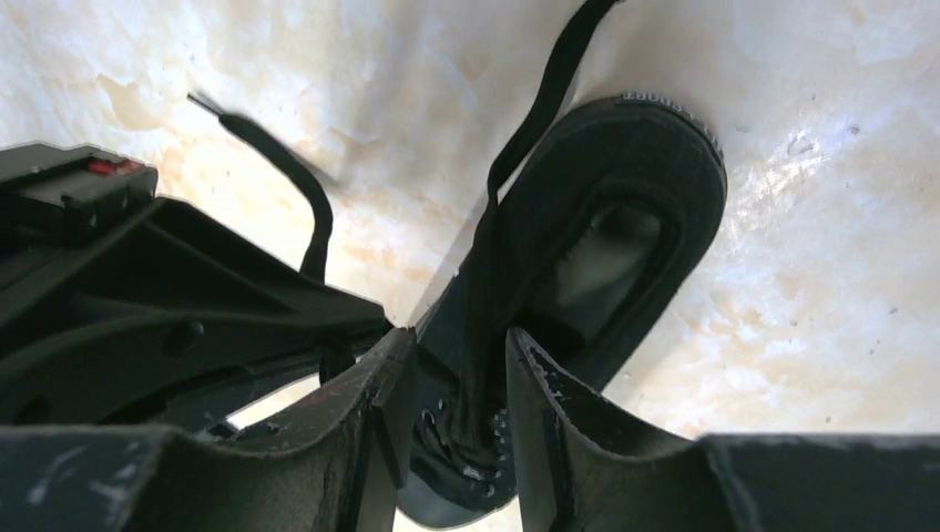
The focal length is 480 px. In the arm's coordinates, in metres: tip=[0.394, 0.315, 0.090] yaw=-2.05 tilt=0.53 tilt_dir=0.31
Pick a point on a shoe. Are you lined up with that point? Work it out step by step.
Shoe: at (592, 241)
Spot straight below the gripper: (491, 287)
Error right in the image ≈ 0.034 m
Error up in the image ≈ 0.024 m
Image right, in the arm's axes = (cos(yaw), sin(yaw)) = (cos(-2.05), sin(-2.05)) = (-0.461, -0.887)
Image up, in the arm's axes = (-sin(yaw), cos(yaw)) = (0.887, -0.461)
Move = error right × image right + error up × image up = 0.034 × (-0.461, -0.887) + 0.024 × (0.887, -0.461) = (0.006, -0.041) m
New position = tip + move = (0.394, 0.315) + (0.006, -0.041) = (0.400, 0.274) m
Distance to move = √(0.006² + (-0.041)²) = 0.041 m
Lined up (within 0.02 m)? 0.041 ≥ 0.02, so no
